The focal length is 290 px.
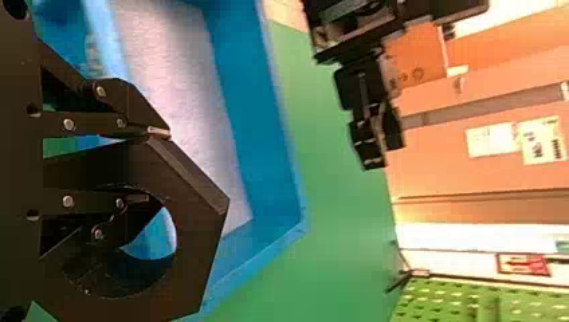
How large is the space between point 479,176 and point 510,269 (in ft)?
3.440

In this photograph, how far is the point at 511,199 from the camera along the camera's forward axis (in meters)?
1.958

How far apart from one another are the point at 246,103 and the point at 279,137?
73 mm

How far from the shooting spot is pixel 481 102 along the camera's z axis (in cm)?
208.6

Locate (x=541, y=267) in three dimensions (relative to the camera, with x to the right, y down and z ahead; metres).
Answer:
(1.038, 0.423, 1.165)

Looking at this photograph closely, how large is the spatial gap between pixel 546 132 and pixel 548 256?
3.355 ft

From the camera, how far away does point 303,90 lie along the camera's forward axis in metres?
0.669

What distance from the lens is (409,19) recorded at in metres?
0.290

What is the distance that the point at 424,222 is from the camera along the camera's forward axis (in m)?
2.319

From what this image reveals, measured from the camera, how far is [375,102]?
31.5cm

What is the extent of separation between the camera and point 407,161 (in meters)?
2.393

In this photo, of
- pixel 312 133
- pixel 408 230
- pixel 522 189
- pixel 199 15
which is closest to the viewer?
pixel 199 15

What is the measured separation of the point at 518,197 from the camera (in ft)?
6.361

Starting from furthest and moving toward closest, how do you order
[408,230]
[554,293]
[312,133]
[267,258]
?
[408,230], [554,293], [312,133], [267,258]

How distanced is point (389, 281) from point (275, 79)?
83.0cm

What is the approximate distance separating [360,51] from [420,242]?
243.1 centimetres

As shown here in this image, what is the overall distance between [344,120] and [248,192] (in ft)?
1.549

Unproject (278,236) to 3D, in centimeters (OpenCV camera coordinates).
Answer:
(-0.9, 9.3, 36.8)

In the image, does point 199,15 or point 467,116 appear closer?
point 199,15

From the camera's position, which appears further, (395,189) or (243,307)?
(395,189)

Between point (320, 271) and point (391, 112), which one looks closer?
point (391, 112)

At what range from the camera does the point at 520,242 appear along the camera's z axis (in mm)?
2196

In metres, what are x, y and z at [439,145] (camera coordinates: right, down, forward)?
(1.195, -0.141, 2.245)
